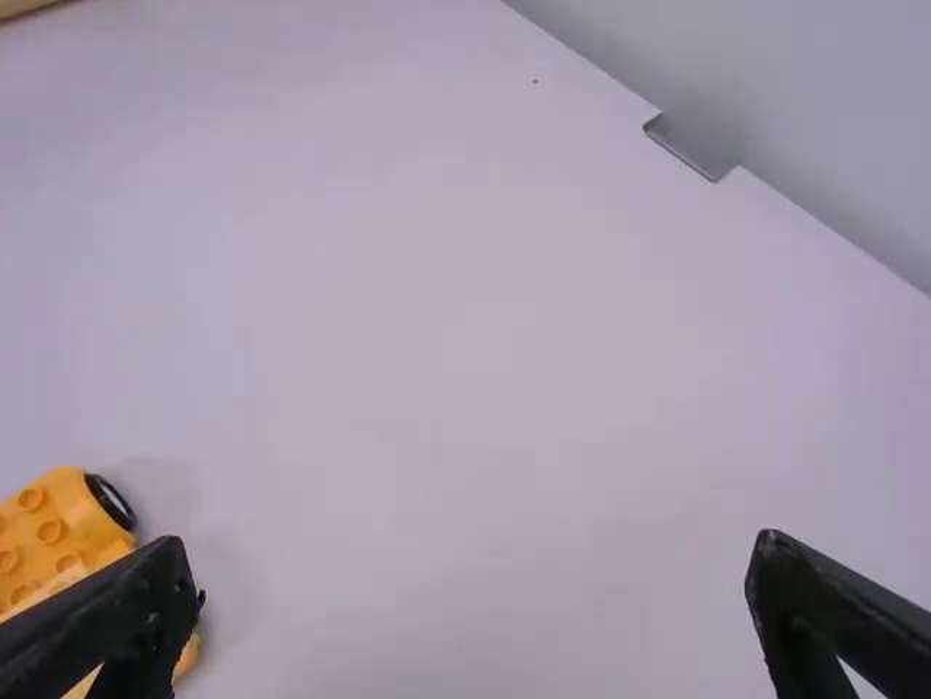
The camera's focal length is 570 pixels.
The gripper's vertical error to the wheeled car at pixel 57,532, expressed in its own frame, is 0.071m down.
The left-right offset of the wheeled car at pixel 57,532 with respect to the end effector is 0.147m left.
